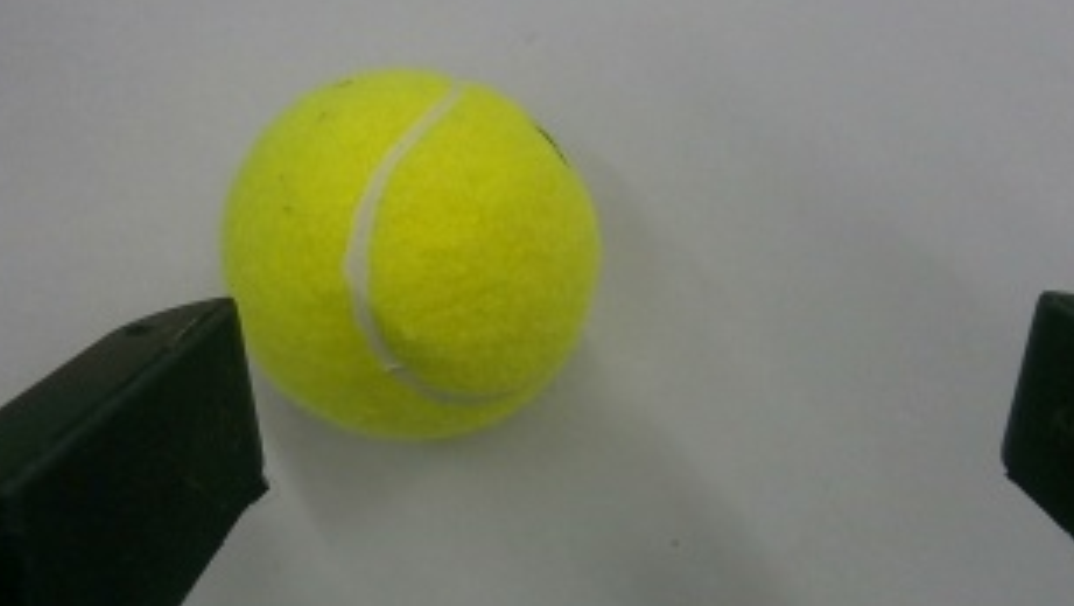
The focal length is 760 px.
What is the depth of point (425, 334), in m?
0.113
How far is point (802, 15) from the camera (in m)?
0.215
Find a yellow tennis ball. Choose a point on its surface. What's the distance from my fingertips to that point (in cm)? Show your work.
Where the fingertips would meet: at (636, 380), depth ≈ 11.2 cm
Yellow tennis ball: at (411, 225), depth ≈ 11.1 cm
Ahead = object depth - fingertip depth = 11.1 - 11.2 = -0.1 cm
Right of the fingertips ≈ -3.3 cm
Down from the fingertips ≈ -2.2 cm
Straight-line distance = √(ahead² + right² + down²) = √((-0.1)² + (-3.3)² + (-2.2)²) = 4.0 cm
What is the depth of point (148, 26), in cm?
20.6
